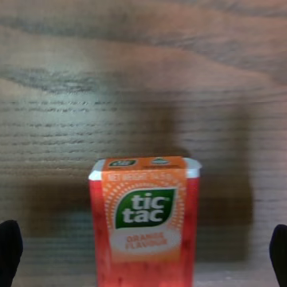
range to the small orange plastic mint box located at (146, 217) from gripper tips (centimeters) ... 1.2
